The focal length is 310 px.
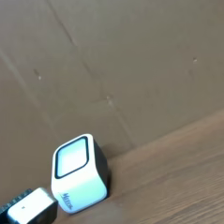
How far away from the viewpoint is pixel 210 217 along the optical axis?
359 millimetres

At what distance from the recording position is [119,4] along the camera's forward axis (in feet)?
1.905

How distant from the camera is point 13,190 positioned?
794 mm

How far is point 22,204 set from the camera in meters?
0.304

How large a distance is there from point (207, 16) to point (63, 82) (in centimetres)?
31.8

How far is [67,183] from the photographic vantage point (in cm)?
54.4

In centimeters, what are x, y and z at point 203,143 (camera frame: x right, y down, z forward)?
(16.6, 5.6, 53.0)

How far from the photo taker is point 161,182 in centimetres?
49.2

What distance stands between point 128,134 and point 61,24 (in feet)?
0.857

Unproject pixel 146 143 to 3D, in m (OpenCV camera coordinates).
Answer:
(0.078, 0.068, 0.664)

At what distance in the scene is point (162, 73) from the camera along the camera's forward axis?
611 mm

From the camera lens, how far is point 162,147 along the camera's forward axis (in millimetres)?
605

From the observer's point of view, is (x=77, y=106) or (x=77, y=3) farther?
(x=77, y=106)

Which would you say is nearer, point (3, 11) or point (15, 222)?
point (15, 222)

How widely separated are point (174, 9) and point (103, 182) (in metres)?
0.340

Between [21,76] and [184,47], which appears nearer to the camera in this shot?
[184,47]

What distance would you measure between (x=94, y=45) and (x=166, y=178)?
0.972 feet

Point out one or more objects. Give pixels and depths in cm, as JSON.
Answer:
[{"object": "cardboard wall", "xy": [148, 48], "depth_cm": 59.9}]
